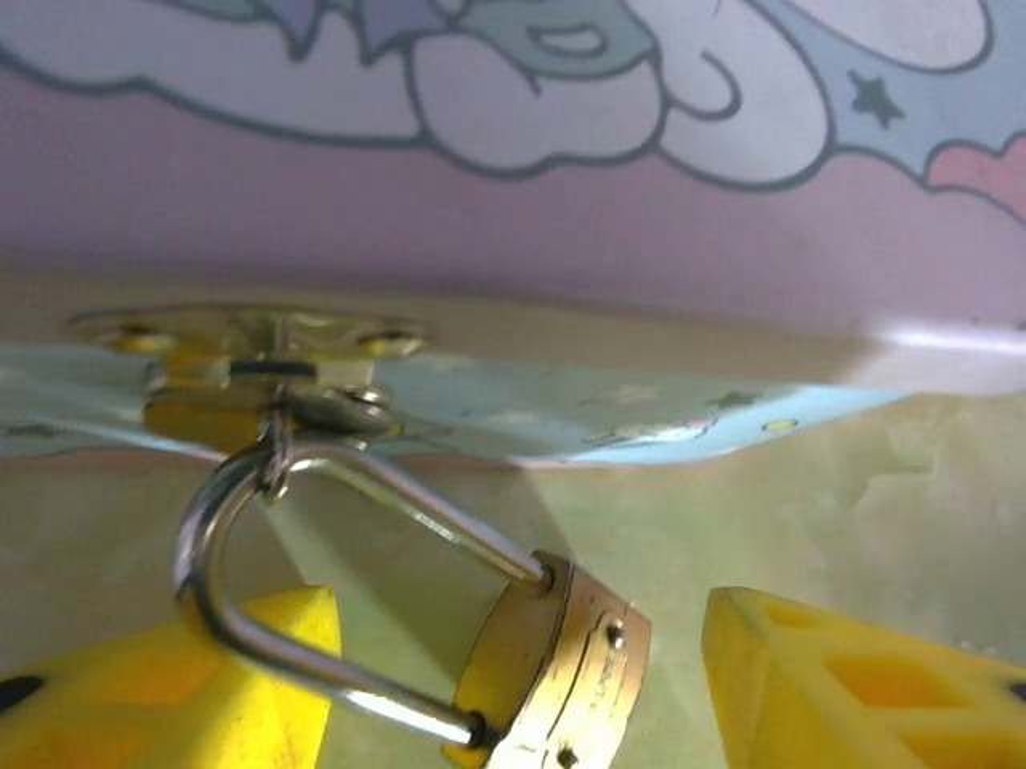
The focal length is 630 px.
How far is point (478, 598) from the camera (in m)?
0.104
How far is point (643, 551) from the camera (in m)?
0.116
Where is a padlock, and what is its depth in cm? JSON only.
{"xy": [550, 681], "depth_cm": 8.0}
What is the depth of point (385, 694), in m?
0.070
